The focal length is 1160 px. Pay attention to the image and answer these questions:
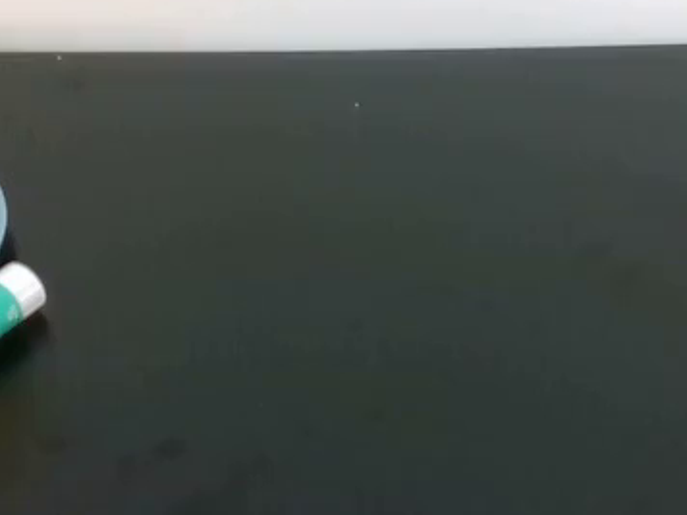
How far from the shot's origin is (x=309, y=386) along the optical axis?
38.2cm

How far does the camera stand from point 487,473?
35.3 centimetres

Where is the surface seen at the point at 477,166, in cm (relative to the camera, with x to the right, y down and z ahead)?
(5.5, -3.7, 48.3)

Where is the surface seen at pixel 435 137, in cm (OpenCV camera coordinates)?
(3.9, -5.1, 50.0)

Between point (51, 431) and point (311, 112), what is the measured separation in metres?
0.205

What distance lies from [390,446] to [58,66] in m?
0.272

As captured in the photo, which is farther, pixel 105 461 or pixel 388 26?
pixel 388 26

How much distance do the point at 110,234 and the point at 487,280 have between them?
143mm

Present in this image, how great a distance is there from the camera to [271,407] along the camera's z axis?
375 millimetres

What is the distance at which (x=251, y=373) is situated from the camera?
0.387 meters

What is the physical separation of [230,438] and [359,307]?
7.6 cm

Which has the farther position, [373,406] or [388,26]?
[388,26]

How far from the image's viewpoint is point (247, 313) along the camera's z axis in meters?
0.410

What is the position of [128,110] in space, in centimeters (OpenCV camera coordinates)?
(-9.3, -6.4, 51.3)

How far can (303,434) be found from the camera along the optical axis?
0.365m

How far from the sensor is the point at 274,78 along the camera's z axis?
0.537 metres

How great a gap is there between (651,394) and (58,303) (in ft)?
0.676

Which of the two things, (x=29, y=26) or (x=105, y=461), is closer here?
(x=105, y=461)

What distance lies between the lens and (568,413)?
0.373 metres

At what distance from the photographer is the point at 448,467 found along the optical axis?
35.5 centimetres
